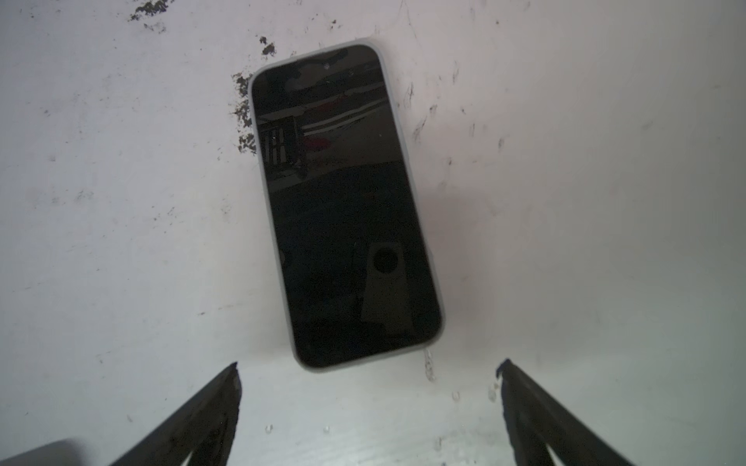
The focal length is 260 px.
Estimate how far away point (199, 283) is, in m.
0.14
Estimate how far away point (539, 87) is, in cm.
14.5
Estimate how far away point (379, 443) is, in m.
0.13
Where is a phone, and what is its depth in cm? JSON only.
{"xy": [353, 259], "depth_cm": 12.8}
